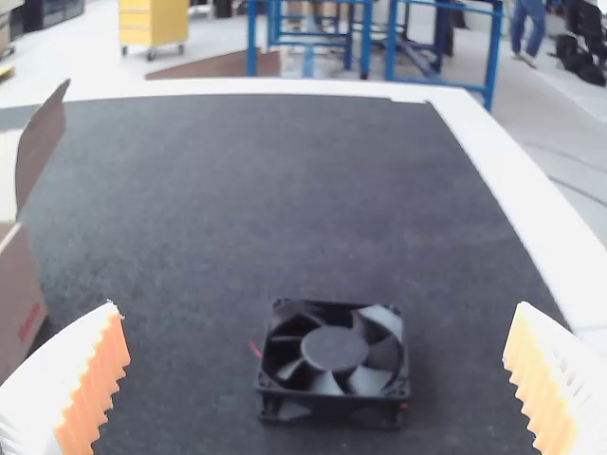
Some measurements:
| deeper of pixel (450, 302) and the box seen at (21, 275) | Pixel (450, 302). |
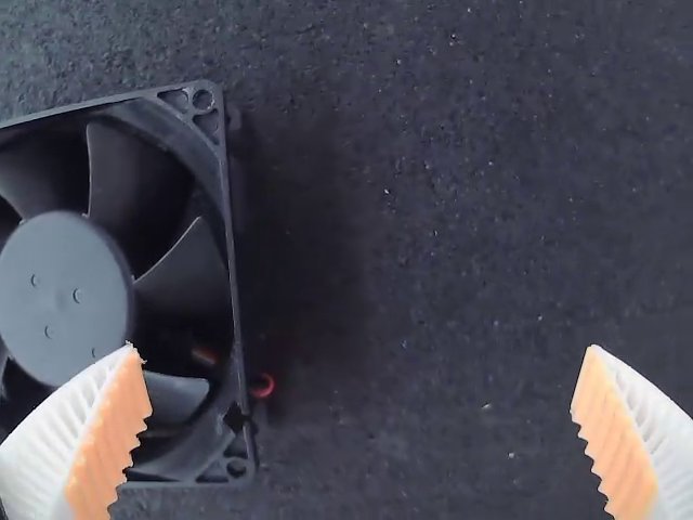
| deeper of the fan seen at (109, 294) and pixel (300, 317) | Pixel (300, 317). |
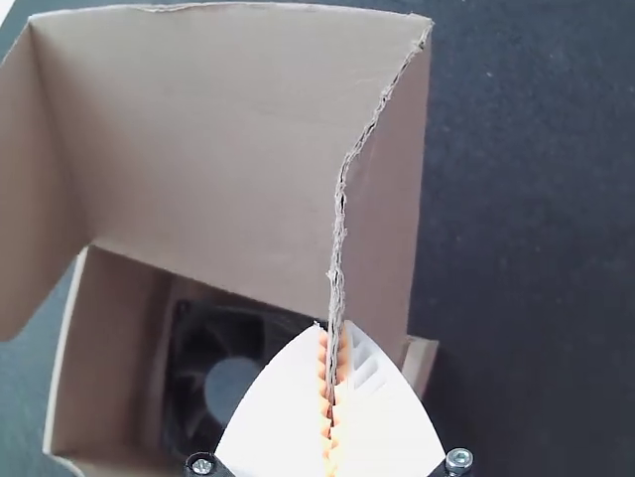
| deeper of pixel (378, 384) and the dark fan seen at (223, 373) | The dark fan seen at (223, 373). |
